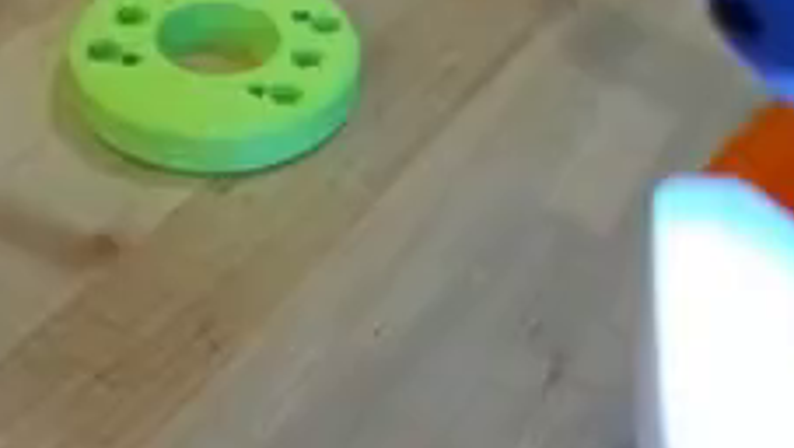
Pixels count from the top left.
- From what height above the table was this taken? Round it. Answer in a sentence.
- The lens's height over the table is 11 inches.
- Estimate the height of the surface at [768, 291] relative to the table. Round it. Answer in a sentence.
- The surface at [768, 291] is 9 inches above the table.
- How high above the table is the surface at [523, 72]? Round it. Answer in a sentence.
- Relative to the table, the height of the surface at [523, 72] is 0 inches.
